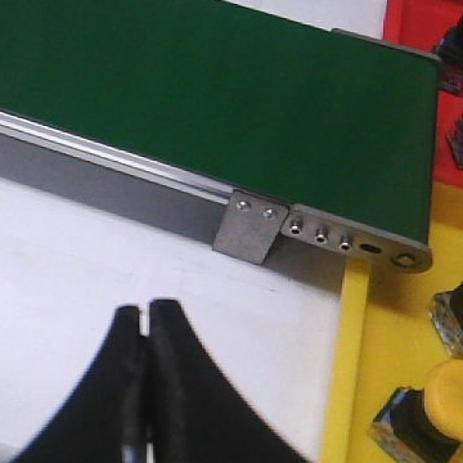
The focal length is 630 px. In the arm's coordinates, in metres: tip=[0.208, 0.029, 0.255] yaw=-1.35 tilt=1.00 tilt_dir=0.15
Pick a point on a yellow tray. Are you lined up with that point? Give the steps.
Yellow tray: at (387, 349)
Spot straight below the gripper: below the picture
Gap right in the picture: about 0.164 m
Gap up in the picture: about 0.101 m
Picture right, in the arm's axes = (cos(yaw), sin(yaw)) = (cos(-1.35), sin(-1.35)) = (0.219, -0.976)
Picture up, in the arm's axes = (-sin(yaw), cos(yaw)) = (0.976, 0.219)
Move = gap right * picture right + gap up * picture up = 0.164 * (0.219, -0.976) + 0.101 * (0.976, 0.219) = (0.134, -0.138) m
Goal = tip + move = (0.208, 0.029) + (0.134, -0.138) = (0.342, -0.109) m
Length of the move = sqrt(0.134^2 + (-0.138)^2) = 0.192 m
Lined up (within 0.02 m)? 0.192 >= 0.02, so no
